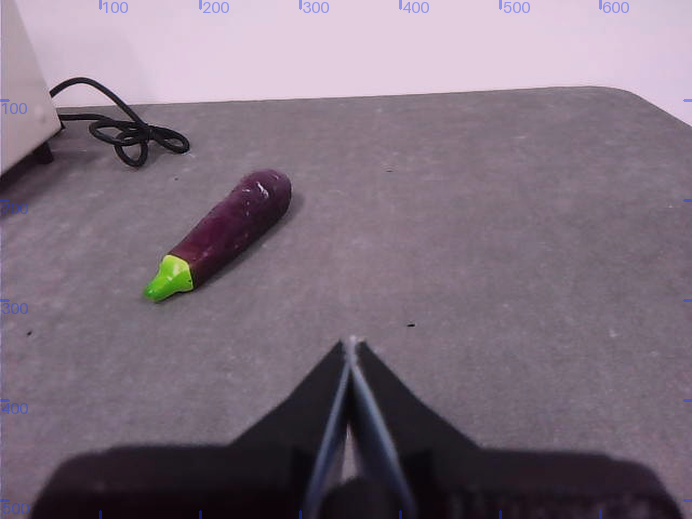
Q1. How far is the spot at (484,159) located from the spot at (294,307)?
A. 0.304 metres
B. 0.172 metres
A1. A

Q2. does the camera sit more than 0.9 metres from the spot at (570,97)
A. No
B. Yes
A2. A

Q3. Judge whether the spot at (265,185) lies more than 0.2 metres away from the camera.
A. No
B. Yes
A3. B

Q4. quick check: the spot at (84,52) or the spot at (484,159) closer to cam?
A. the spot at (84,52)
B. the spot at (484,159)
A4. B

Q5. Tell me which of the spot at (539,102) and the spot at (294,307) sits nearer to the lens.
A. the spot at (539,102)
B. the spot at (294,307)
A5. B

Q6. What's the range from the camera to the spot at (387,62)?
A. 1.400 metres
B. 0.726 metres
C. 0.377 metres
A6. B

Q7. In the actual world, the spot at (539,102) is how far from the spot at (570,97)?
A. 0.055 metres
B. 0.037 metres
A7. A

